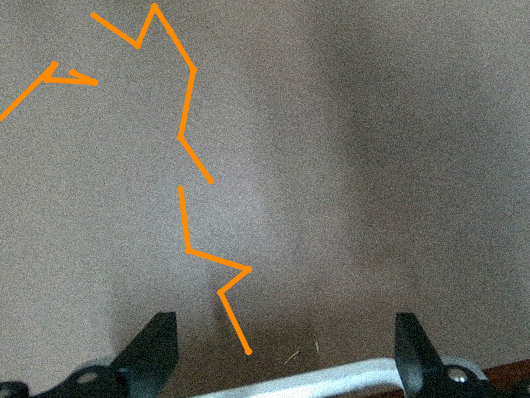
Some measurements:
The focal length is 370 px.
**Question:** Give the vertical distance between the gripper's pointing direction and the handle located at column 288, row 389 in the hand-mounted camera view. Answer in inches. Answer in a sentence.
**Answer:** In end-effector coordinates, the vertical delta from the gripper's pointing axis to the handle located at column 288, row 389 is 1.5 inches down.

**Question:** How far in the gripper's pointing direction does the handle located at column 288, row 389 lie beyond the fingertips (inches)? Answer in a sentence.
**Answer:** Projected onto the approach axis, the distance from the fingertips to the handle located at column 288, row 389 comes to 0.4 inches.

